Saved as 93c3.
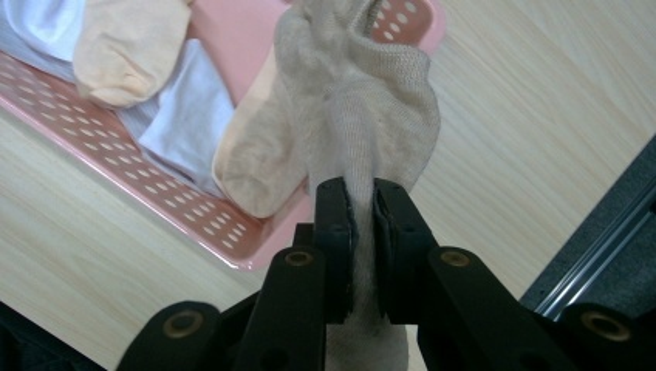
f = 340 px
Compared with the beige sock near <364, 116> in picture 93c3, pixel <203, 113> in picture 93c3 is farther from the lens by 13.7 centimeters.
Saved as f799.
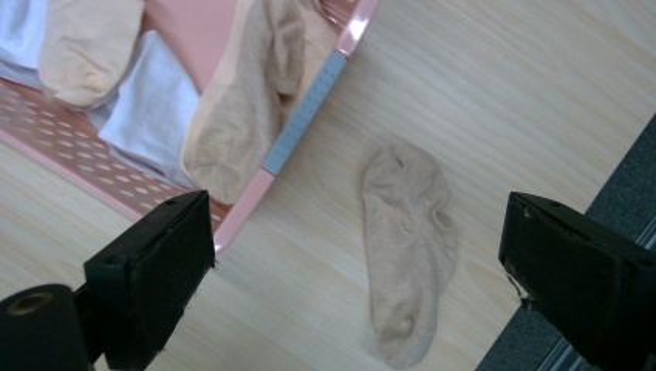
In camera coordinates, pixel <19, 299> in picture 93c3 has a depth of 28.3 centimeters.
